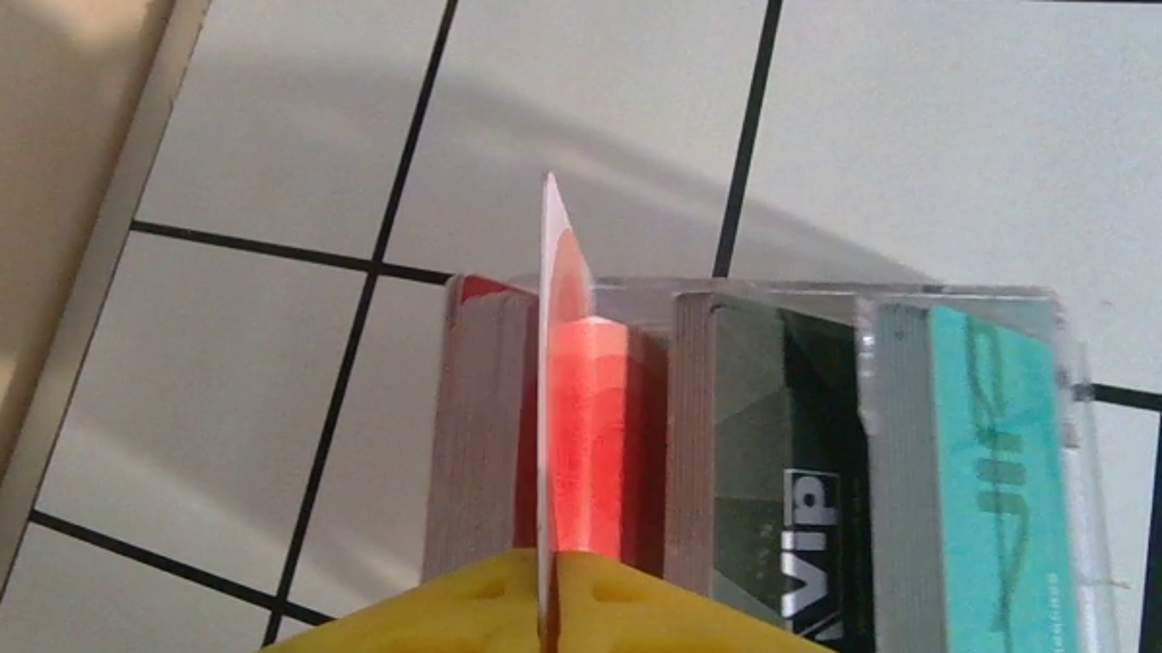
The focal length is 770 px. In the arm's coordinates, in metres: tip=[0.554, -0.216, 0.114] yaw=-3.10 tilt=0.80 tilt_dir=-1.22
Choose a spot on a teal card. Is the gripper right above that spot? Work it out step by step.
Teal card: at (1013, 646)
Spot straight below the gripper: (670, 567)
Error right in the picture: about 0.061 m
Error up in the picture: about -0.011 m
Picture right, in the arm's axes = (cos(yaw), sin(yaw)) = (cos(-3.10), sin(-3.10)) = (-0.999, -0.042)
Picture up, in the arm's axes = (-sin(yaw), cos(yaw)) = (0.042, -0.999)
Move = error right * picture right + error up * picture up = 0.061 * (-0.999, -0.042) + (-0.011) * (0.042, -0.999) = (-0.061, 0.008) m
Goal = tip + move = (0.554, -0.216) + (-0.061, 0.008) = (0.493, -0.208) m
Length of the move = sqrt((-0.061)^2 + 0.008^2) = 0.062 m
Lined up (within 0.02 m)? 0.062 >= 0.02, so no
